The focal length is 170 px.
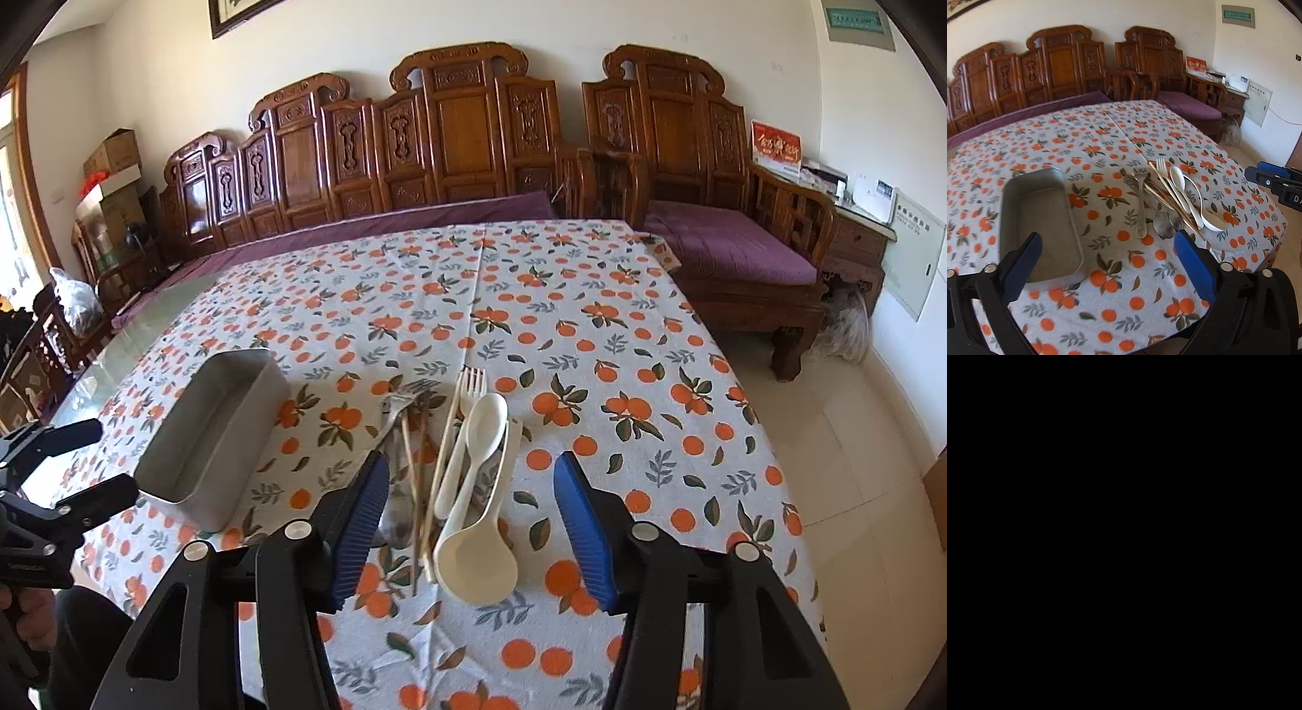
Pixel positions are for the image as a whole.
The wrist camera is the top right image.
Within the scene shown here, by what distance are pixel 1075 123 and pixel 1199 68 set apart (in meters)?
1.611

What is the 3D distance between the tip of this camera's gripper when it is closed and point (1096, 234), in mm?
150

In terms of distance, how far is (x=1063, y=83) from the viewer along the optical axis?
1.099 meters

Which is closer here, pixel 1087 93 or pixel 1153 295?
pixel 1153 295

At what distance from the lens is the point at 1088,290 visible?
19.4 centimetres

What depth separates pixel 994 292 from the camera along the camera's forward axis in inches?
1.69

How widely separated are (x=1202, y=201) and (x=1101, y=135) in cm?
34.4

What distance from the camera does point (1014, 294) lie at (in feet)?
0.192

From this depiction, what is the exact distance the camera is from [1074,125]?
0.548m

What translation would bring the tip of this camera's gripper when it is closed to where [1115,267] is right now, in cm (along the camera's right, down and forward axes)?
(0.0, 9.2, 9.7)

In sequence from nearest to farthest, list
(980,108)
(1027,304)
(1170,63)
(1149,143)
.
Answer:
(1027,304)
(1149,143)
(980,108)
(1170,63)

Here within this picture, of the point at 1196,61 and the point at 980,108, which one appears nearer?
the point at 980,108

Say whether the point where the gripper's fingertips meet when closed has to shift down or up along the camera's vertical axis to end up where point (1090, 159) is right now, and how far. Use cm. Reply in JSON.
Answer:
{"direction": "up", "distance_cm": 8.6}

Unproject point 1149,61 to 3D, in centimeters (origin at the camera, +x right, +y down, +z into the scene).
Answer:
(24.8, -103.8, 124.0)

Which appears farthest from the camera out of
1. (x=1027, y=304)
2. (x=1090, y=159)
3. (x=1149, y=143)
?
(x=1149, y=143)

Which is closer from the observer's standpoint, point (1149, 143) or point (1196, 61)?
point (1149, 143)

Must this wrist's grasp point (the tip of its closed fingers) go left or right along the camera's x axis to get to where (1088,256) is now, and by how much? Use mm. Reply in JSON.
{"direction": "left", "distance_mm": 41}

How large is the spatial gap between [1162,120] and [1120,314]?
61.7cm

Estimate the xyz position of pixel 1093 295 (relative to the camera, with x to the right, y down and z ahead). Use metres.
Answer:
(-0.039, 0.164, 0.190)

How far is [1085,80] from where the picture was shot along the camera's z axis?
115.1 centimetres

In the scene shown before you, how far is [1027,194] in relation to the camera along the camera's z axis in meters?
0.309

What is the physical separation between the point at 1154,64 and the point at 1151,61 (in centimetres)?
3.6

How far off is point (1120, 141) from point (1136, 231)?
0.938ft

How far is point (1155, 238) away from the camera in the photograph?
0.264 meters

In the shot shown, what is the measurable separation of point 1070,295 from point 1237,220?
13.55 inches

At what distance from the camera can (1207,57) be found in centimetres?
140.5

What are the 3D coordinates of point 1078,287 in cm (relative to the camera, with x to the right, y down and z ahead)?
(-6.3, 15.7, 19.5)
